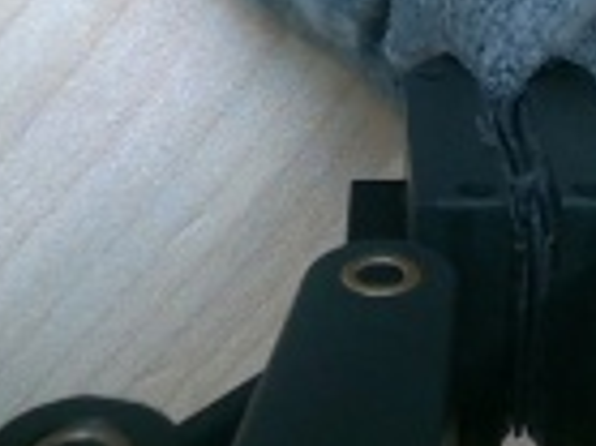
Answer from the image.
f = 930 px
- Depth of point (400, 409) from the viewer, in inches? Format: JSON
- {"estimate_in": 2.4}
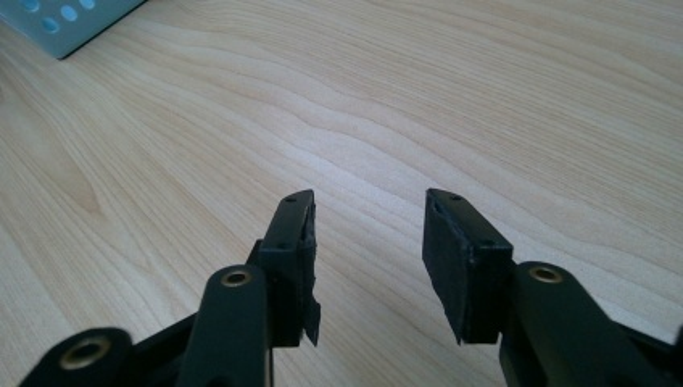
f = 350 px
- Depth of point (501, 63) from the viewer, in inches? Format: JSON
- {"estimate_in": 7.6}
